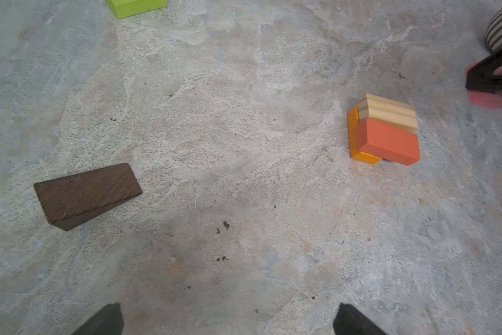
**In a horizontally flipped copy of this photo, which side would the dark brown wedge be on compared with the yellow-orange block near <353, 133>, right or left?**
Right

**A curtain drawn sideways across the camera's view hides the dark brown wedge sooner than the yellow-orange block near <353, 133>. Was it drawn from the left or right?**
Left

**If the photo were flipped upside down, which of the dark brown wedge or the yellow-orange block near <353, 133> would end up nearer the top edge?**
The dark brown wedge

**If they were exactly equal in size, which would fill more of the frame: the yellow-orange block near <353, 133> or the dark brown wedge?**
The dark brown wedge

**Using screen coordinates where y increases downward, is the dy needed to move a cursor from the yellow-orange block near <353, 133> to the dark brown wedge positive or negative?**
Positive

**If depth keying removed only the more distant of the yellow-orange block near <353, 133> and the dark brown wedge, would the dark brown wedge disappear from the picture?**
No

